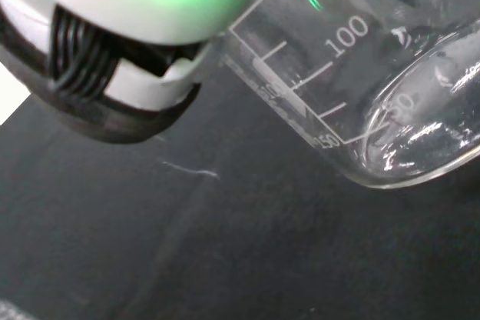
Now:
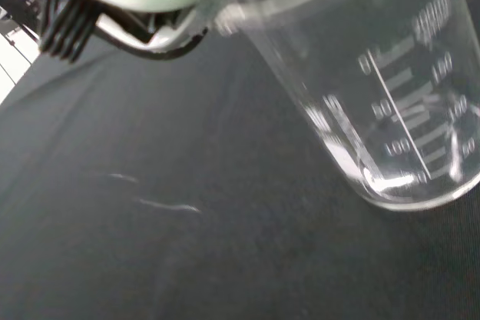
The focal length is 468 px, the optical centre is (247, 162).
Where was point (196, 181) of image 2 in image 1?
[221, 145]
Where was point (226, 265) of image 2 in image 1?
[235, 241]
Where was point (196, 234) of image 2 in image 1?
[210, 203]
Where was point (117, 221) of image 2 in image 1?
[136, 182]
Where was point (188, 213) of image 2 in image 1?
[207, 179]
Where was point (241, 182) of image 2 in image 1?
[269, 149]
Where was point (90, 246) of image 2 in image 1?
[105, 205]
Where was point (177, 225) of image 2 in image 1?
[192, 192]
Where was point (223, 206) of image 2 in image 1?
[244, 175]
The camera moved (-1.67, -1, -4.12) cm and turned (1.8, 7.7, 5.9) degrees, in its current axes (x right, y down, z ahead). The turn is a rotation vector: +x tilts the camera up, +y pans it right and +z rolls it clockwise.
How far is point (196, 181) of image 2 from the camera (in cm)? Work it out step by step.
Match in image 1: (221, 145)
Lens distortion: small
Corrected for the turn = (221, 145) rotated by (-1.8, -7.7, -5.9) degrees = (156, 166)
Parallax in x = 156 − 196 = -40 px
Pixels from centre = 156 − 247 = -91 px
Depth = (focal length × move right − pixels from centre × move ahead) / parallax = (468 × (-1.67) − (-91) × (-4.12)) / (-40) = (-781.56 − 374.92) / (-40) = -1156.48 / (-40) = 28.9 cm
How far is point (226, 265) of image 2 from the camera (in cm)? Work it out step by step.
Match in image 1: (235, 241)
Lens distortion: small
Corrected for the turn = (235, 241) rotated by (-1.8, -7.7, -5.9) degrees = (180, 261)
Parallax in x = 180 − 226 = -46 px
Pixels from centre = 180 − 247 = -67 px
Depth = (focal length × move right − pixels from centre × move ahead) / parallax = (468 × (-1.67) − (-67) × (-4.12)) / (-46) = (-781.56 − 276.04) / (-46) = -1057.6 / (-46) = 23.0 cm
